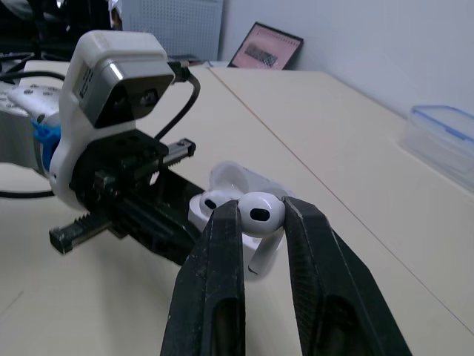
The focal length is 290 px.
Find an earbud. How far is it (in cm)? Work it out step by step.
Location: (262, 211)
Opposite edges: (261, 192), (261, 237)
Size in pixels = 237 - 192 = 45 px
Actual size: about 1.5 cm
Distance from the camera = focal length * actual size / size in pixels = 290 * 1.5 / 45 = 9.7 cm
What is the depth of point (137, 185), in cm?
16.1
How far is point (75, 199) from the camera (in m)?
0.176
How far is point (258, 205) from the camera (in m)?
0.098
